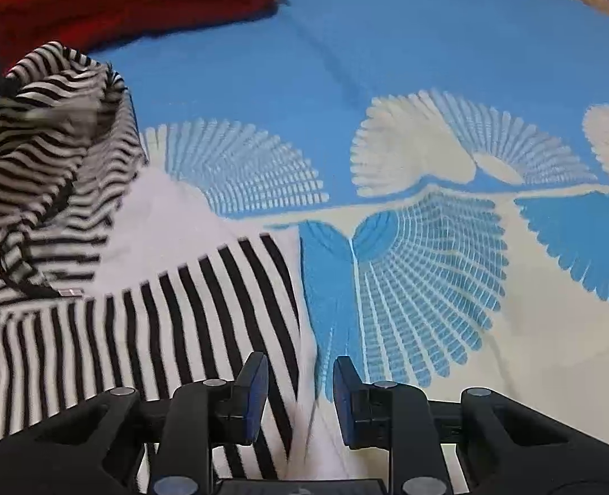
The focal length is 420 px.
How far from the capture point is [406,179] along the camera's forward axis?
0.361 meters

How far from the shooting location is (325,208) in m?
0.343

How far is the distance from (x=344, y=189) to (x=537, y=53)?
0.462m

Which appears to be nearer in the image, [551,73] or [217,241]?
[217,241]

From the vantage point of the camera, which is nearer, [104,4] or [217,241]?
[217,241]

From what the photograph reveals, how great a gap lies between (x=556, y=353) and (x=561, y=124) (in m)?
0.310

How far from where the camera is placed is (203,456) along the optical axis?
65 millimetres

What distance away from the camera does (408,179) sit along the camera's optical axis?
36.0 centimetres

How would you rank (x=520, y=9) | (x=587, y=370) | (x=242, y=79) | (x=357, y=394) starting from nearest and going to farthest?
(x=357, y=394) → (x=587, y=370) → (x=242, y=79) → (x=520, y=9)

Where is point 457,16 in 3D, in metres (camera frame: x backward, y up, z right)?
(-0.618, 0.401, 0.264)

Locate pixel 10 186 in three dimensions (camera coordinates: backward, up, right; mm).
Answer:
(-344, 64, -292)

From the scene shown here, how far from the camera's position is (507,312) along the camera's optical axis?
0.272 meters

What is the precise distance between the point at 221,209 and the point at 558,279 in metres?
0.280

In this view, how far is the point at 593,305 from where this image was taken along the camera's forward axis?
0.269 metres

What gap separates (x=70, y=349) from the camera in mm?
263

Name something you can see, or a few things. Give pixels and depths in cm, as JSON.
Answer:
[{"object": "striped garment", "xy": [91, 328], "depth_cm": 27.2}, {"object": "bed", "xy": [418, 34], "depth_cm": 55.9}]

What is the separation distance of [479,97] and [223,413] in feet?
1.562

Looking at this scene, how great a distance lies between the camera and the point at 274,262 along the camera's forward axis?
0.293 m
